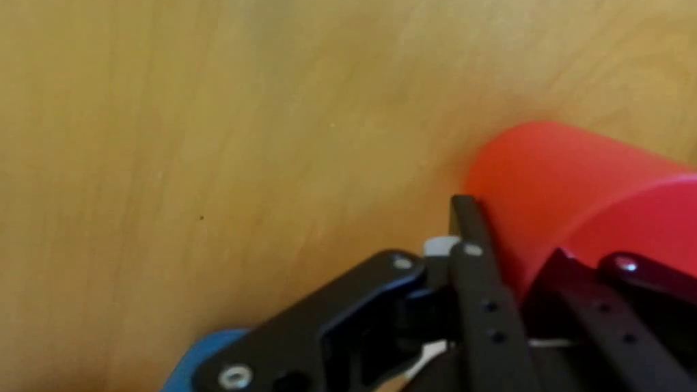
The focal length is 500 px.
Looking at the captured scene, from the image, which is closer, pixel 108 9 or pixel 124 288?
pixel 108 9

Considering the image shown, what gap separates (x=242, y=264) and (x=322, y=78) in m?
0.095

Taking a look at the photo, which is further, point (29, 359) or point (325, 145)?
point (29, 359)

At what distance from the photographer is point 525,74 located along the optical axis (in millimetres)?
195

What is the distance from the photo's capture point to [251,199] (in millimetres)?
221

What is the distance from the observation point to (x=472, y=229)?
5.44 inches

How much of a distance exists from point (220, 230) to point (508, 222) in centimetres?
13.4

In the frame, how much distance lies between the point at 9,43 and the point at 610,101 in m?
0.235

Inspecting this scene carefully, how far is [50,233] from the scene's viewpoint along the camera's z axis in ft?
0.756

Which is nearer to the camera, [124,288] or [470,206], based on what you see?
[470,206]

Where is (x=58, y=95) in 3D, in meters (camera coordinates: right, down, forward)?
(-0.112, -0.039, 0.203)

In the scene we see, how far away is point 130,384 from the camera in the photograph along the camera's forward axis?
0.269 meters

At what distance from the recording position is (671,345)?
10.5cm

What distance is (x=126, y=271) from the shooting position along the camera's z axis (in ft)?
0.782

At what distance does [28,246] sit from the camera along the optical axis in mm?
233

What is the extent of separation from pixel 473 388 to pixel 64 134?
0.197 meters

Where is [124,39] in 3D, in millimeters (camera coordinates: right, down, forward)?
(-83, -59, 192)
